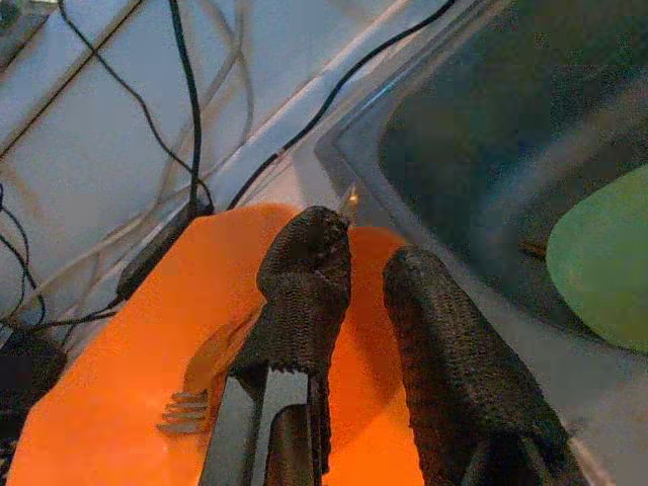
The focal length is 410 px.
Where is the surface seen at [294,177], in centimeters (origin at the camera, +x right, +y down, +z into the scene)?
(-3.2, -6.6, 40.8)

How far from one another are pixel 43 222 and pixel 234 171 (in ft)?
0.73

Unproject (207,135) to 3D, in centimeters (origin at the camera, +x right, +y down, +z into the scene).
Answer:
(-13.1, -12.0, 44.7)

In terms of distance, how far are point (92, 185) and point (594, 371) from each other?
0.48 meters

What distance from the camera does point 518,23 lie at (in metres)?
0.37

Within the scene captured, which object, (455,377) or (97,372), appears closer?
(455,377)

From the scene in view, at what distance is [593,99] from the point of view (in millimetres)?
416

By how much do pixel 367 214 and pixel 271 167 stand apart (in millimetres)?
214

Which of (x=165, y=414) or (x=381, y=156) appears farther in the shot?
(x=381, y=156)

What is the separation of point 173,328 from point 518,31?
0.39m

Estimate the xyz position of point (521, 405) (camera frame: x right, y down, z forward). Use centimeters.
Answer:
(2.8, 2.3, 5.7)

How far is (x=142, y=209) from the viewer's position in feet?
1.55

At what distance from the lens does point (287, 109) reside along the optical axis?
0.46m

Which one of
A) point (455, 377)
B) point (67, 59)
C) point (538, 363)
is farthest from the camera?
point (67, 59)

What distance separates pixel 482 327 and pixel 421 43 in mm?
410

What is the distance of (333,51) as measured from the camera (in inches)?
17.28

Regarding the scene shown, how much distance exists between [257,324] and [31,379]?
529 mm

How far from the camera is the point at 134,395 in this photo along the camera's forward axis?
249 millimetres

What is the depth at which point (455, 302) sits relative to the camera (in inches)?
2.86

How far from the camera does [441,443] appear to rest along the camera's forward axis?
65 millimetres

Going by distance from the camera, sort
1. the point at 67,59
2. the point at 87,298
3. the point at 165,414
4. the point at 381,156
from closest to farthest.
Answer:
the point at 165,414 < the point at 381,156 < the point at 67,59 < the point at 87,298

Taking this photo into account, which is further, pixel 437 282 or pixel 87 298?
pixel 87 298

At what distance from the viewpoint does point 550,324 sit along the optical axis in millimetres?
146
